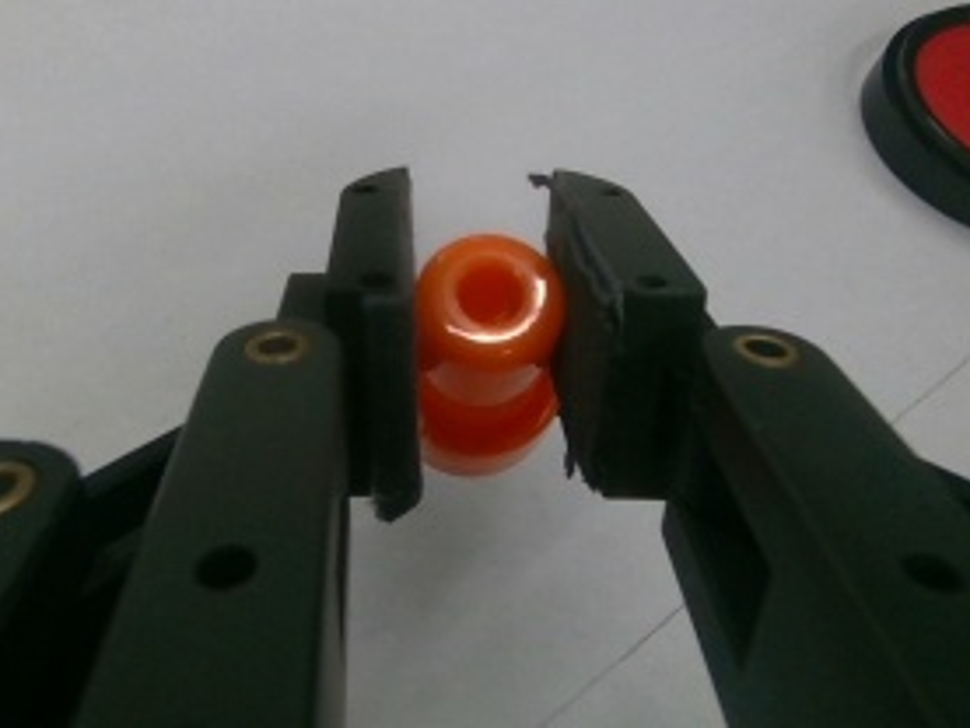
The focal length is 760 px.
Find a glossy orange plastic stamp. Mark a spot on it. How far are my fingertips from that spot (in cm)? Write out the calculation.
Where the fingertips would meet: at (461, 275), depth ≈ 10.8 cm
Glossy orange plastic stamp: at (492, 302), depth ≈ 10.6 cm
Forward = object depth − fingertip depth = 10.6 − 10.8 = -0.2 cm
Right of the fingertips ≈ 0.4 cm
Down from the fingertips ≈ 0.4 cm
Straight-line distance = √(forward² + right² + down²) = √((-0.2)² + 0.4² + 0.4²) = 0.6 cm
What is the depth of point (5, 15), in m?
0.190
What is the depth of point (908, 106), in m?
0.177
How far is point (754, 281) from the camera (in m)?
0.163
